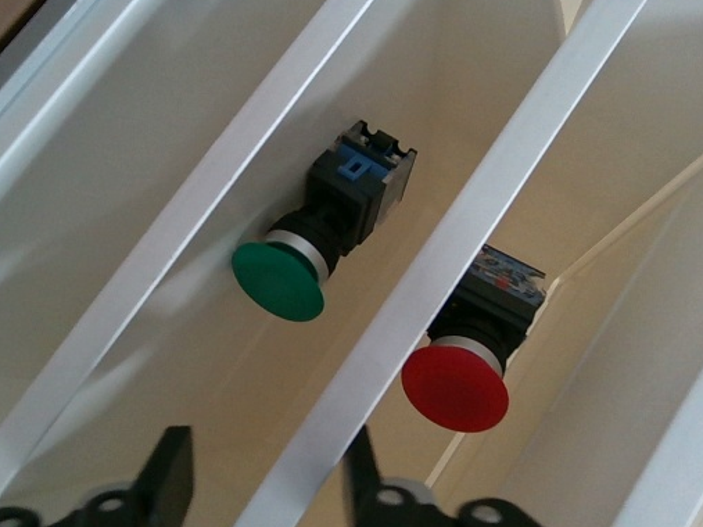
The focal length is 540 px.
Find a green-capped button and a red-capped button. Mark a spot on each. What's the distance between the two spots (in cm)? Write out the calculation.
Green-capped button: at (279, 280), depth ≈ 19.2 cm
Red-capped button: at (455, 386), depth ≈ 19.4 cm
Offset across the image ≈ 7.4 cm
Depth offset = 19.4 - 19.2 = 0.2 cm
Total distance = sqrt(offset across the image^2 + depth offset^2) = sqrt(7.4^2 + 0.2^2) = 7.4 cm
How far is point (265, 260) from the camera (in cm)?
18.8
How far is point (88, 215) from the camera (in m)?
0.207
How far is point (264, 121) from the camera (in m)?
0.157
